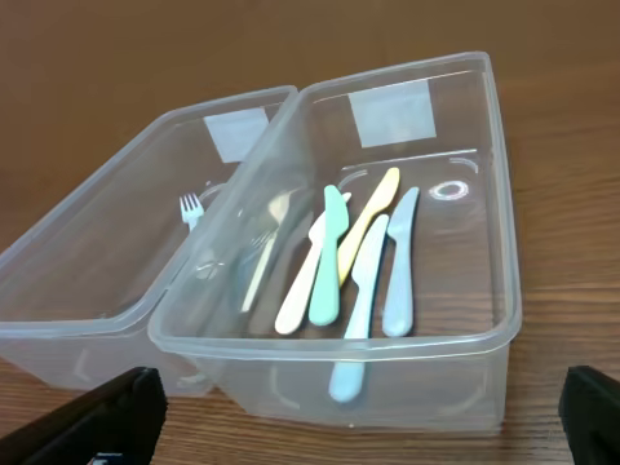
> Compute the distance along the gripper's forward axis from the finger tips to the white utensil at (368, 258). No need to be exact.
23 cm.
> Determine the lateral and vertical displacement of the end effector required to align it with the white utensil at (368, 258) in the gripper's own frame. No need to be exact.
1 cm right; 9 cm down.
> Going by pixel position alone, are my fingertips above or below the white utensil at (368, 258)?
Below.
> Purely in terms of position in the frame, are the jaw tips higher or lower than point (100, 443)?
Higher.
